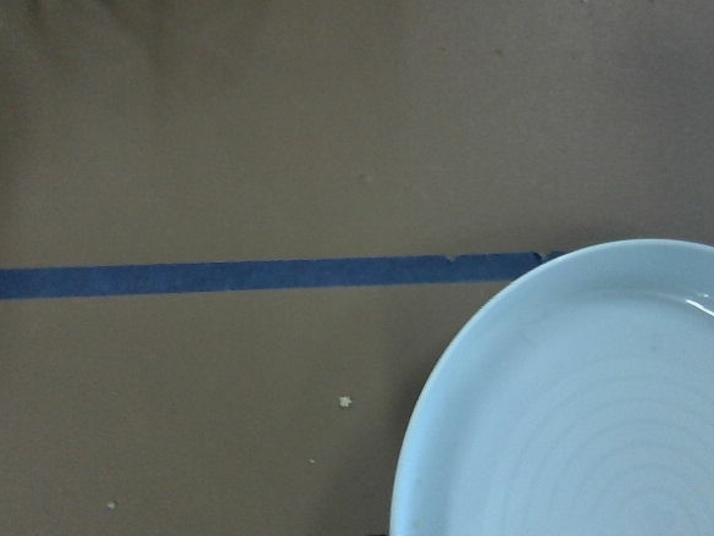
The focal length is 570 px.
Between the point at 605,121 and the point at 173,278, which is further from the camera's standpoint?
the point at 605,121

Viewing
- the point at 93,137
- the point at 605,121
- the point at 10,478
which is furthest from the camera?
the point at 605,121

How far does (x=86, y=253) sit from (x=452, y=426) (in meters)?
0.128

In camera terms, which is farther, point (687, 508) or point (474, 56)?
point (474, 56)

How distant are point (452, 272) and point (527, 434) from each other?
57 mm

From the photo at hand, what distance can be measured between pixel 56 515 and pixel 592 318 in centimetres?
17.5

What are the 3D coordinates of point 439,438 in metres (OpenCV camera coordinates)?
(0.025, 0.051, 0.170)

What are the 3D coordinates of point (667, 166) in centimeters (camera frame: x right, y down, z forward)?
(11.4, -3.7, 21.0)

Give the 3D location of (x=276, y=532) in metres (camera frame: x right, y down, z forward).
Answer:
(-0.025, 0.081, 0.174)

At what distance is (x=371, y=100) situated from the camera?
202mm

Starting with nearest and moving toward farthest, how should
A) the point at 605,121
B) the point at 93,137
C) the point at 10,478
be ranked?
the point at 10,478
the point at 93,137
the point at 605,121

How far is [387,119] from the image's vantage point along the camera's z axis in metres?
0.202

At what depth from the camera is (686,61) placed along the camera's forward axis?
21.8 centimetres

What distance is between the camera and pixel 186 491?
174mm

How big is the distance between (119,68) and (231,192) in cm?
5.9

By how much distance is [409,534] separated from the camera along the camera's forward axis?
164mm

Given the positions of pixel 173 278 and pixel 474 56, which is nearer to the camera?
pixel 173 278

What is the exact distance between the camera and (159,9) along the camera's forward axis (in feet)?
0.656

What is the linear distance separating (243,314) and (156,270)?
31 mm

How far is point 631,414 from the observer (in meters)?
0.182

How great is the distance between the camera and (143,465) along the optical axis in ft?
0.569

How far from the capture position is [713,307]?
7.30 inches

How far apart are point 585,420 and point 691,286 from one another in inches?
2.17
